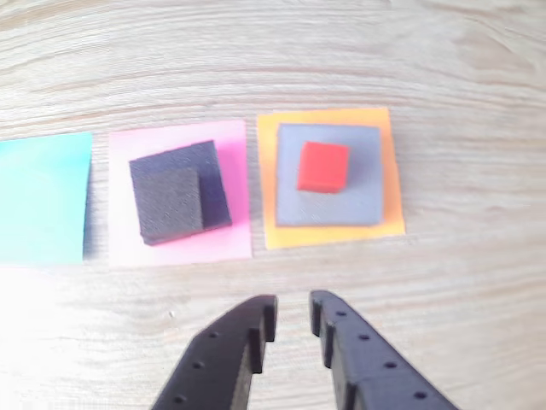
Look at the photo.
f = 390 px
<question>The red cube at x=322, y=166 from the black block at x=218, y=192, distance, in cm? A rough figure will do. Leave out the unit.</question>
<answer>8</answer>
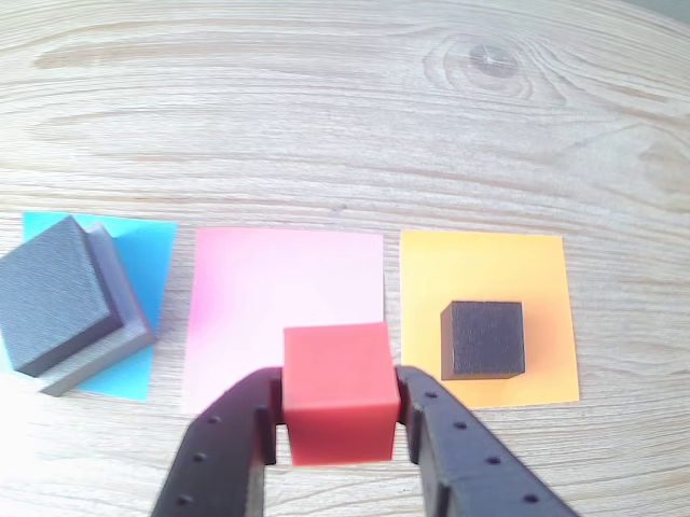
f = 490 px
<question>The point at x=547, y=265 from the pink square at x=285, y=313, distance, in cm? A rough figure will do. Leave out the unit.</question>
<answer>17</answer>
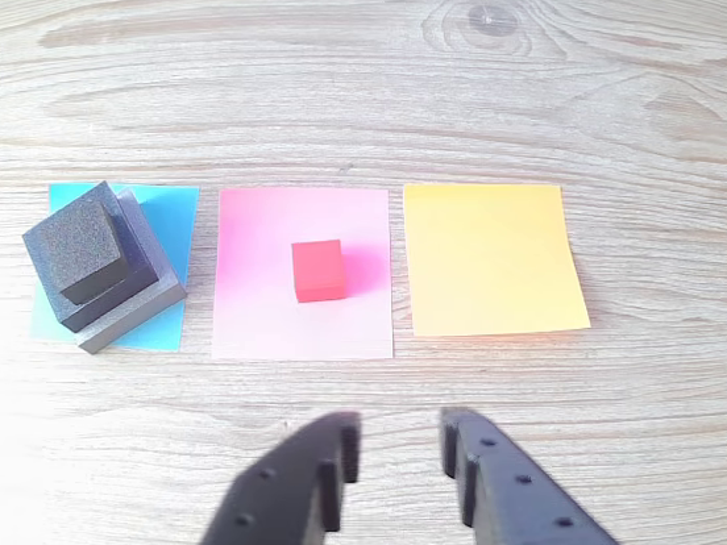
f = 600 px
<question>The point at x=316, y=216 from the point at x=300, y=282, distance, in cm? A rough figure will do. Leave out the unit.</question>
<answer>5</answer>
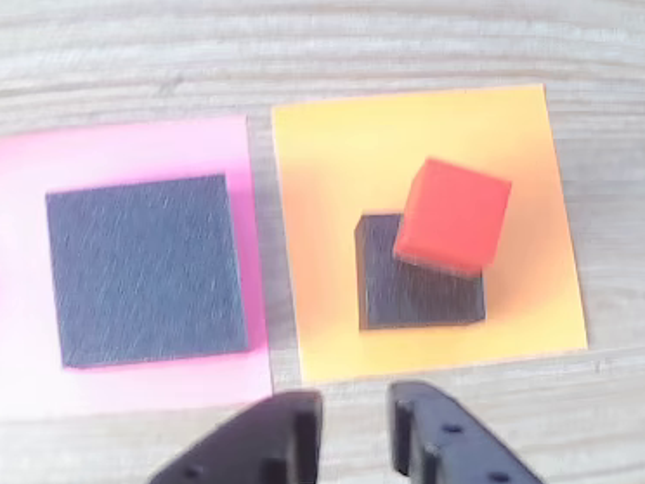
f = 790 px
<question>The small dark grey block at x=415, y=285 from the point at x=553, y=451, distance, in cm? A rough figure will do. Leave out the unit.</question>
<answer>9</answer>
